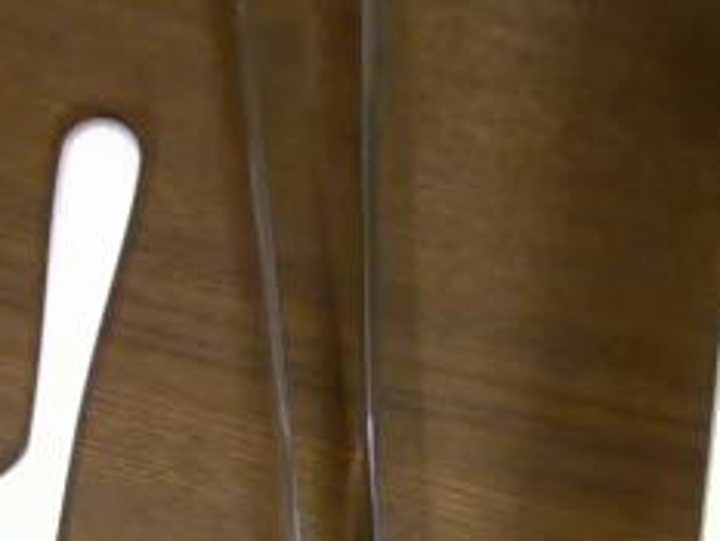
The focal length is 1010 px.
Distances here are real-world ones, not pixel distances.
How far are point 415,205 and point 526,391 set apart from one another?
0.192 feet

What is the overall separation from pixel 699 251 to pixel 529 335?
0.166 feet

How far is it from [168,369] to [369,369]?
55 millimetres

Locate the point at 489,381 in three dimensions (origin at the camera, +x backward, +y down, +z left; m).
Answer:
(-0.277, 0.030, -0.034)

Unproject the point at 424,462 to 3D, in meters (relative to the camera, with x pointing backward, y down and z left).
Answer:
(-0.273, 0.052, -0.017)

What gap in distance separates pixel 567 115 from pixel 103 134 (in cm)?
12.7

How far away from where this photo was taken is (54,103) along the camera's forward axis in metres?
0.278

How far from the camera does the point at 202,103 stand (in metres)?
0.281

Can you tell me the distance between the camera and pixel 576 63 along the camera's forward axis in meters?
0.288

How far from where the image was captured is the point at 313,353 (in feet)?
0.900

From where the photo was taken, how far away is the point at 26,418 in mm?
267

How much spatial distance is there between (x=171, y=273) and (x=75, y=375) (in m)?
0.039

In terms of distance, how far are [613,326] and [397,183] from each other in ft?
0.228

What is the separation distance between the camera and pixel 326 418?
0.273 m

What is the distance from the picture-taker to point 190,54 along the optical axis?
0.925 feet

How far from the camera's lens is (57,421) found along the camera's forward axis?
26.6 cm

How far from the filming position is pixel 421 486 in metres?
0.272

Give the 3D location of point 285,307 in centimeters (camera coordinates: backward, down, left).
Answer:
(-27.5, 1.0, 2.1)
